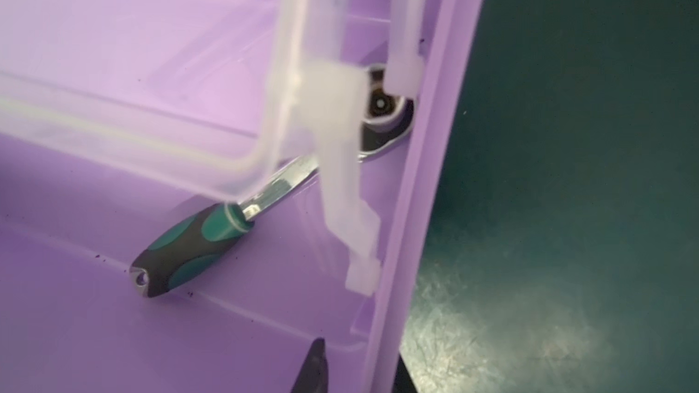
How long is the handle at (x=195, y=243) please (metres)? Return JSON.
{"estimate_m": 0.061}

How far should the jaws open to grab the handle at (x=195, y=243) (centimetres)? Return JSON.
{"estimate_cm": 2.3}

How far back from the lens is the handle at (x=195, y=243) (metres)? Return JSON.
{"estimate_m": 0.137}

